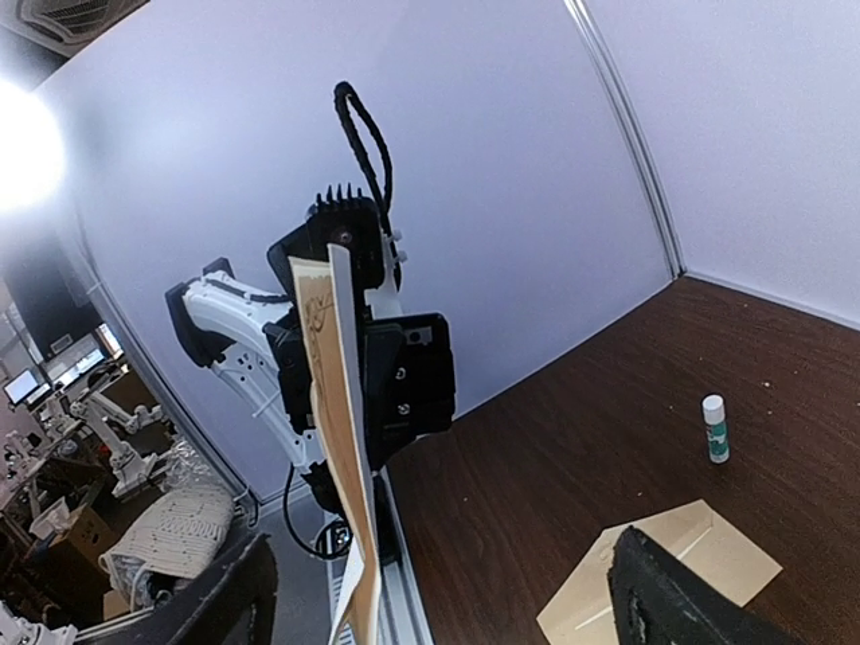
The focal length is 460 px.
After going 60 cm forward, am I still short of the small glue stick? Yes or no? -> no
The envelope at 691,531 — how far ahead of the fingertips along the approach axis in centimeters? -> The envelope at 691,531 is 20.8 cm ahead.
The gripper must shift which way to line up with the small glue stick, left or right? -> From what I can see, right.
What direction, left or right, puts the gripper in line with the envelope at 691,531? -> That's right.
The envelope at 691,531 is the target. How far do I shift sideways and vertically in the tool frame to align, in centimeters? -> Go 26.5 cm to the right and 27.4 cm down.
